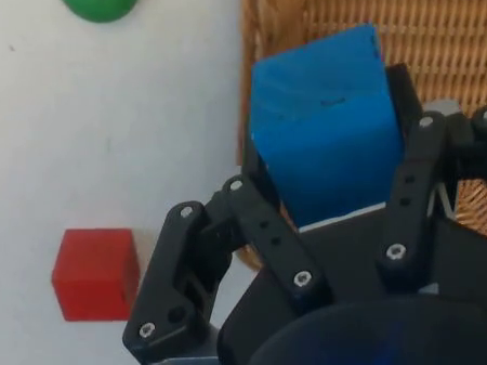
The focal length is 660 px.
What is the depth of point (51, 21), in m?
0.383
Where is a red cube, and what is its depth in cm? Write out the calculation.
Position in the image: (95, 276)
Endpoints: (95, 230), (95, 321)
Apparent size = 321 - 230 = 91 px
True size ≈ 6.7 cm
Depth = focal length × true size / apparent size = 660 × 6.7 / 91 = 48.6 cm
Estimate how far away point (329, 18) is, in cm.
36.6
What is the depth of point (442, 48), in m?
0.375
